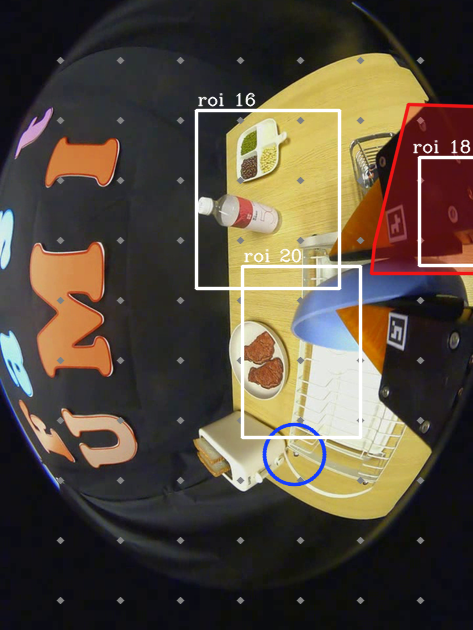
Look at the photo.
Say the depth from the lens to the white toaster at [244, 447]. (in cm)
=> ~42.0 centimeters.
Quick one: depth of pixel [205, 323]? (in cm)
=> ~63.9 centimeters.
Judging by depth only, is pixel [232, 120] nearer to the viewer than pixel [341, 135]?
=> No.
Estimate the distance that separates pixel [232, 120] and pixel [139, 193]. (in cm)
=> ~50.5 centimeters.
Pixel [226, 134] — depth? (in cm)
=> ~50.8 centimeters.
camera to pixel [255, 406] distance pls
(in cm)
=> ~53.7 centimeters.
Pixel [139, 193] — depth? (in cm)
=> ~43.5 centimeters.
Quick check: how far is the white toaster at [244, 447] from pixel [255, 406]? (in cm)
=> ~13.7 centimeters.
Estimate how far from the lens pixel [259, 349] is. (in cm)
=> ~47.6 centimeters.
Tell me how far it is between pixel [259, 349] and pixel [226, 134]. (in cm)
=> ~65.6 centimeters.
